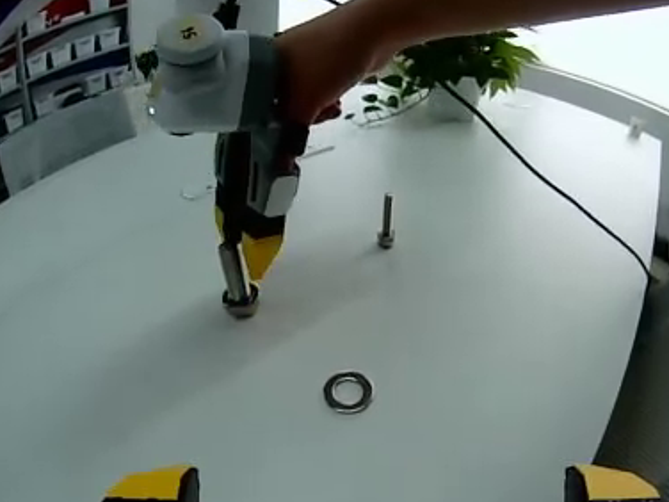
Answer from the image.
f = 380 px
Along the camera's viewing axis, the spot at (614, 223) is 472 mm out.
Along the camera's viewing axis, the spot at (104, 378) is 260 mm out.
Along the camera's viewing axis, the spot at (572, 164) is 693 mm out.
Along the camera's viewing axis, the spot at (620, 472) is 78 mm out.
Along the camera's viewing axis, the spot at (621, 152) is 883 mm out.
Along the camera's viewing axis, the spot at (161, 191) is 578 mm out.
The spot at (161, 191) and the spot at (621, 152) sit about 1210 mm from each other.
From the viewpoint of this photo, the spot at (265, 412) is 236 mm away.
